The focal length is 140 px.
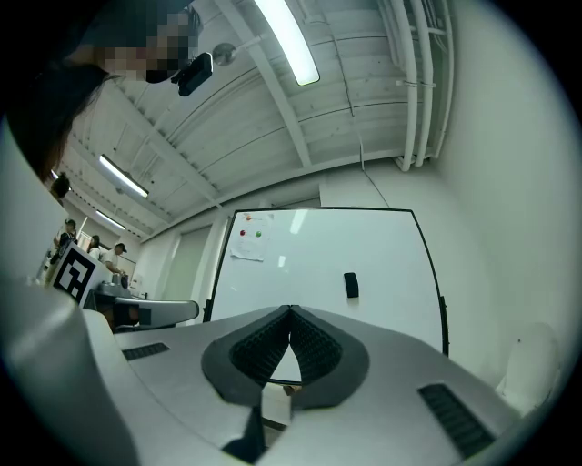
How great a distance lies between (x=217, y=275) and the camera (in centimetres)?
67.2

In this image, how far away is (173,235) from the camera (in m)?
2.792

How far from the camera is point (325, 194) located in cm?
156.7

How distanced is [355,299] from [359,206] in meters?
1.060

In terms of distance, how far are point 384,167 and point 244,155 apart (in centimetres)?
184.8

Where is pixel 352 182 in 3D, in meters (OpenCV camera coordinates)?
(0.735, -0.655, 1.504)

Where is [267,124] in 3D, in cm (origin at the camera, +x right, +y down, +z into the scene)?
(-26.7, -129.7, 130.8)

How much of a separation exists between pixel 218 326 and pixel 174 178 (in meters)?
2.928

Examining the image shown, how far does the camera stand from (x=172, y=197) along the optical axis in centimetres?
226.3

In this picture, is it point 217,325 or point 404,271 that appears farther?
point 404,271

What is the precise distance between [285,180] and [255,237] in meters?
1.455

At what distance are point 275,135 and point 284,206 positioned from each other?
0.979 m

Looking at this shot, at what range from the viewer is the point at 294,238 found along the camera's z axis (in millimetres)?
738

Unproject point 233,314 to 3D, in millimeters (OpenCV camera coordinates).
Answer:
(-272, 364, 570)

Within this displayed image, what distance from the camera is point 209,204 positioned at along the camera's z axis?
7.446 ft

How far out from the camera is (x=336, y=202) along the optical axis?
1451 mm

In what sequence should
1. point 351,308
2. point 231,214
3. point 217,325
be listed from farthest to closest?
point 231,214 → point 351,308 → point 217,325

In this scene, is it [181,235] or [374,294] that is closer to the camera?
[374,294]

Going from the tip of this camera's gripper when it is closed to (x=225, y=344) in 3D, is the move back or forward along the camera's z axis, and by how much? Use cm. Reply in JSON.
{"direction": "back", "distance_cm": 5.0}

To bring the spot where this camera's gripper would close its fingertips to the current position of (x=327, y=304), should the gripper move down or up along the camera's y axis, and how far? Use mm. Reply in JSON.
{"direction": "down", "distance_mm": 243}

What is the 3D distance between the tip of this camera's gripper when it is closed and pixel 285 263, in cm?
57.2

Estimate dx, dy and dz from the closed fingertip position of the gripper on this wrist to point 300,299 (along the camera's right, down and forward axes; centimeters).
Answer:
(4.9, 22.7, 47.4)

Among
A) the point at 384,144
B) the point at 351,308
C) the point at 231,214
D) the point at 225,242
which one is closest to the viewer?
the point at 351,308

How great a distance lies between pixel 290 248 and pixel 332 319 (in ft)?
2.042

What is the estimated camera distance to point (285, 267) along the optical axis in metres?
0.663

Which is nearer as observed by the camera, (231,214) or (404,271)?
(404,271)

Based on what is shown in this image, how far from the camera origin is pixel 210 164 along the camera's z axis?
5.766 ft
